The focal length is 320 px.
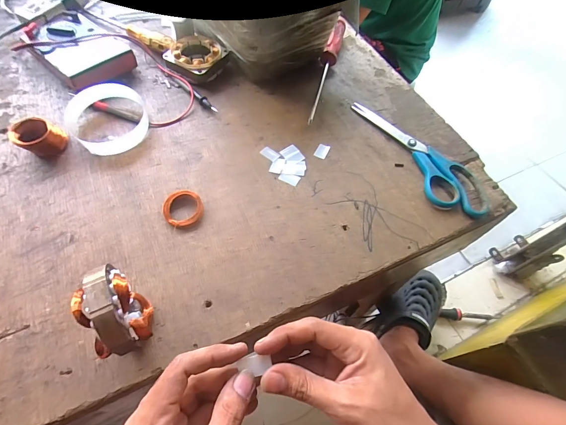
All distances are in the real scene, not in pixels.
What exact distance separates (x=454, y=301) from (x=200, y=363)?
0.82 metres

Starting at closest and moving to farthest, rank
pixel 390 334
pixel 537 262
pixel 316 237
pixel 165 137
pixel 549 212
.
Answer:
pixel 316 237 → pixel 165 137 → pixel 390 334 → pixel 537 262 → pixel 549 212

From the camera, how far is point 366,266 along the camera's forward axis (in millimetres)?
351

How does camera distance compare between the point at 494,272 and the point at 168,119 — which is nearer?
the point at 168,119

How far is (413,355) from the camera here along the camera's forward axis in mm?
605

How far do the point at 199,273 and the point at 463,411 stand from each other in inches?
16.31

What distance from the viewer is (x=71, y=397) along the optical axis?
26.9cm

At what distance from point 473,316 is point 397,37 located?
87.8 centimetres

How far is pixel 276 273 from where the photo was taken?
1.116ft

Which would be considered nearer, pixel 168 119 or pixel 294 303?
pixel 294 303

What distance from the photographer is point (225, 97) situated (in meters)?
0.48

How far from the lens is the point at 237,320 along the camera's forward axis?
1.025 ft

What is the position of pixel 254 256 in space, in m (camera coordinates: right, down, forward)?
(-0.031, 0.048, 0.349)

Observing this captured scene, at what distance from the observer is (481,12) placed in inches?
84.83

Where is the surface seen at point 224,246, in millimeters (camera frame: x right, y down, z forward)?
(-65, 37, 352)

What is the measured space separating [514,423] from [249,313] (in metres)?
0.35

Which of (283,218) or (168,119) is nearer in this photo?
(283,218)

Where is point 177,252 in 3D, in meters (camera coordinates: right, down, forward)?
(-0.115, 0.044, 0.345)

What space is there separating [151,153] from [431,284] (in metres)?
0.66

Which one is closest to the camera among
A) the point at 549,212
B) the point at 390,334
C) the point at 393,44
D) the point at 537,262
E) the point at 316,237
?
the point at 316,237

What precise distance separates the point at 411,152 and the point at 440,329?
1.868ft

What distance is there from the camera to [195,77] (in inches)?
18.47

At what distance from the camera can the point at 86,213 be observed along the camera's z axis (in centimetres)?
36.2
